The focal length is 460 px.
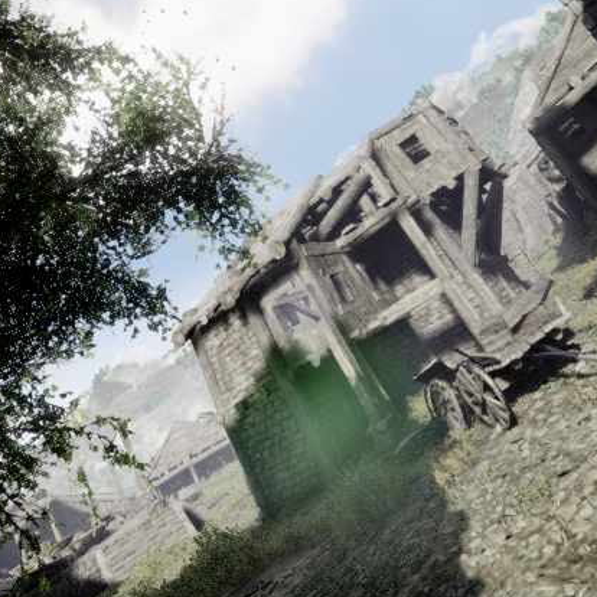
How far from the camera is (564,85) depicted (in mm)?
19516

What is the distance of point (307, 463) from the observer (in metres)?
13.4

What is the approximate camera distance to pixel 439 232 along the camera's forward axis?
50.6 feet

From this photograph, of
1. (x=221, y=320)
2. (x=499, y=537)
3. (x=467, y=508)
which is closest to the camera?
(x=499, y=537)

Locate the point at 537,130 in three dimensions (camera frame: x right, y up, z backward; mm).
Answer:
(9768, 6958, -18499)

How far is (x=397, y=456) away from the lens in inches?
362

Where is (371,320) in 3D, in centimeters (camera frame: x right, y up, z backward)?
(217, -59, -1413)

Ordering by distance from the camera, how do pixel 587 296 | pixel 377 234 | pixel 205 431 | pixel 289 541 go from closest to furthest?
pixel 289 541 < pixel 587 296 < pixel 377 234 < pixel 205 431

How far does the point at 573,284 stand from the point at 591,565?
1397 centimetres

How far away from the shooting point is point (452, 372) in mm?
9106

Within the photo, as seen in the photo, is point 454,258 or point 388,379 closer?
point 454,258

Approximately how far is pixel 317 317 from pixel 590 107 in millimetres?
16639

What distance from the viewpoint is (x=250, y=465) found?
47.7 ft

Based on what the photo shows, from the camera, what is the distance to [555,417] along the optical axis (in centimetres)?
678

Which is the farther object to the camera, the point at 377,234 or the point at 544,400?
the point at 377,234

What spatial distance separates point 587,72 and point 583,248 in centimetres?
862

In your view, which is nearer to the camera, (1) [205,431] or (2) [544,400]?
(2) [544,400]

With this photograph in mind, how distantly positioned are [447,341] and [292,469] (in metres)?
6.52

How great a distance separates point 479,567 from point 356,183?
445 inches

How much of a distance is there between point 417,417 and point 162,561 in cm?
1290

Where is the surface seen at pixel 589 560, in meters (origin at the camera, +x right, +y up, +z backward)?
(2.26, -2.00, -3.95)

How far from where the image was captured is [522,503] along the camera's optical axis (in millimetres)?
5215

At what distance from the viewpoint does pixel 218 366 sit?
15.1 meters
